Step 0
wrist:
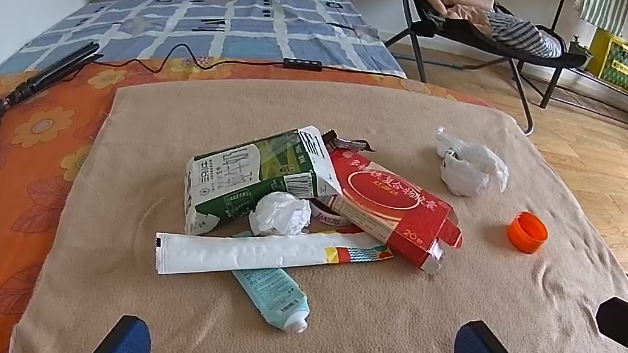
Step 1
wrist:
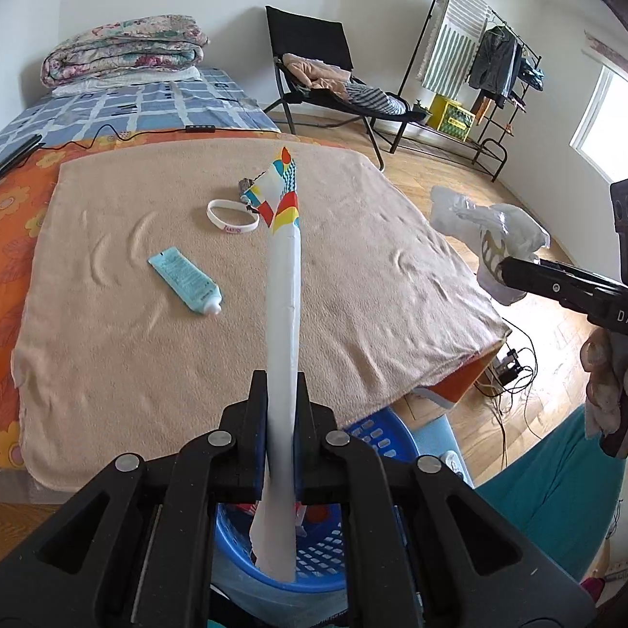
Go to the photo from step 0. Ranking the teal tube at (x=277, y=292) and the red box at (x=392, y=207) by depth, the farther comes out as the red box.
